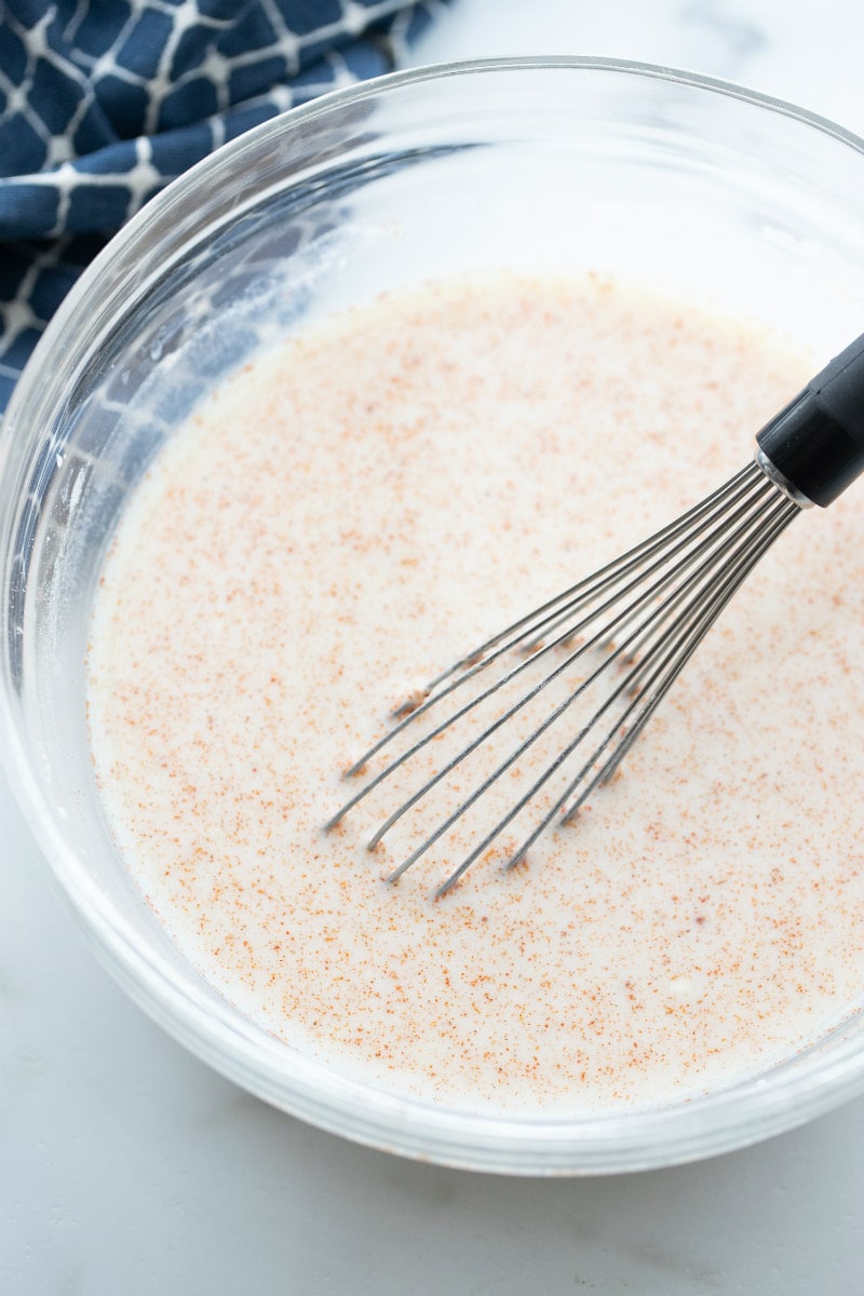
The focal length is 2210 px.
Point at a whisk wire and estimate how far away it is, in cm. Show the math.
Position in the image: (632, 733)
Opposite edges: (442, 893), (796, 508)
Apparent size = √((796 - 442)² + (893 - 508)²) = 523 px
Actual size ≈ 11.0 cm
Depth = focal length · actual size / apparent size = 2210 · 11.0 / 523 = 46.5 cm
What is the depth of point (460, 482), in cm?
51.0
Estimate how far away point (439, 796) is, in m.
0.484
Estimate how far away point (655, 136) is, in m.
0.525
